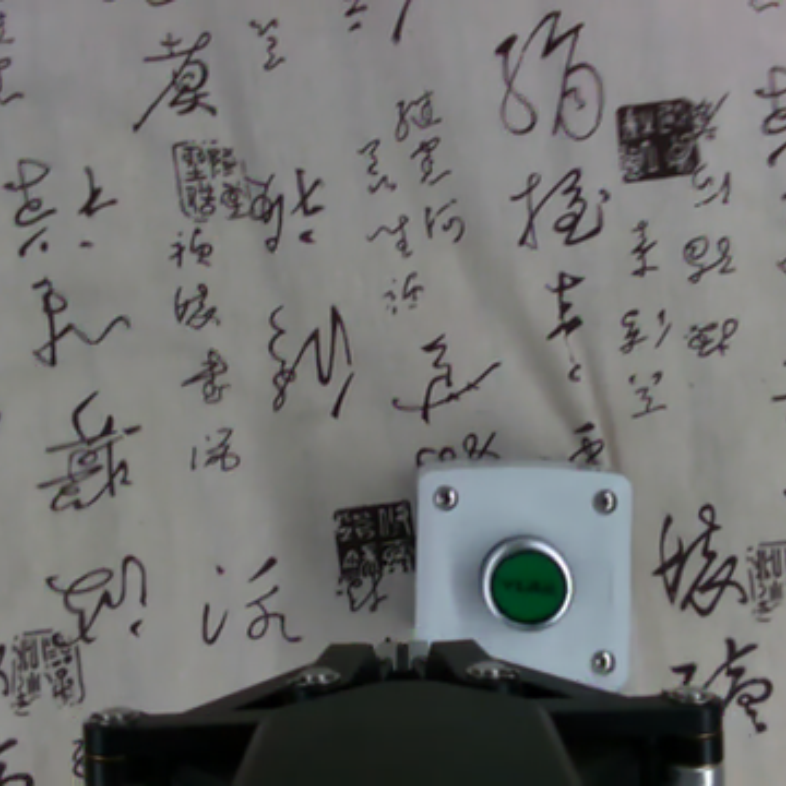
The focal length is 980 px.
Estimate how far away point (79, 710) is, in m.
0.393
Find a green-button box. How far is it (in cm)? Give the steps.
Position in the image: (529, 590)
Edges: (490, 587), (568, 587)
Size in pixels = 568 - 490 = 78 px
True size: about 2.5 cm
Distance = focal length * true size / size in pixels = 980 * 2.5 / 78 = 31.4 cm
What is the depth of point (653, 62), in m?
0.392
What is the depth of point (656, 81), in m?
0.392
